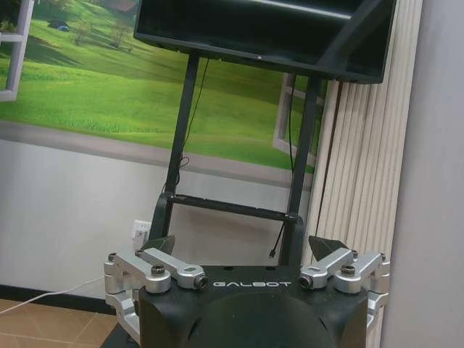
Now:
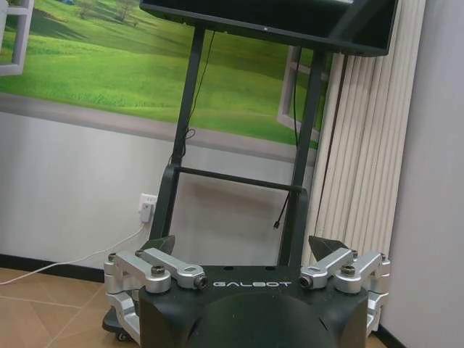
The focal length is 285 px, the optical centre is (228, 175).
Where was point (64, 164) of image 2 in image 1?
[56, 191]
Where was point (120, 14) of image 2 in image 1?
[115, 40]
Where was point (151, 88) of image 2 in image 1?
[145, 114]
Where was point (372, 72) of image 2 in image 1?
[367, 98]
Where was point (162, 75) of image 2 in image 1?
[156, 100]
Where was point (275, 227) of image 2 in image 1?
[271, 256]
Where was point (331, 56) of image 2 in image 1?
[326, 82]
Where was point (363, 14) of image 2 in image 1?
[357, 42]
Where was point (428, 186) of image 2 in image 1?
[425, 215]
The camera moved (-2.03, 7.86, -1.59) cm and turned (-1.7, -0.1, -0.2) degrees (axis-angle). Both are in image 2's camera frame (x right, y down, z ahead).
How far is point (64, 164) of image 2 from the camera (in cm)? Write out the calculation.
Match in image 1: (56, 191)
Lens distortion: small
With the camera's turn undone = (56, 191) rotated by (1.7, 0.1, 0.2) degrees = (57, 182)
Disparity in y = 182 - 164 = 18 px
Pixels from centre = 182 - 175 = 7 px
Depth = (focal length × move down - pixels from centre × move ahead) / disparity = (285 × 7.86 - 7 × (-1.59)) / 18 = (2240.1 - (-11.13)) / 18 = 2251.23 / 18 = 125.1 cm
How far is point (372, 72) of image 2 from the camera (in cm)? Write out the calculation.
Match in image 1: (367, 98)
Lens distortion: small
With the camera's turn undone = (367, 98) rotated by (1.7, 0.1, 0.2) degrees = (369, 89)
Disparity in y = 89 - 72 = 17 px
Pixels from centre = 89 - 175 = -86 px
Depth = (focal length × move down - pixels from centre × move ahead) / disparity = (285 × 7.86 - (-86) × (-1.59)) / 17 = (2240.1 - 136.74) / 17 = 2103.36 / 17 = 123.7 cm
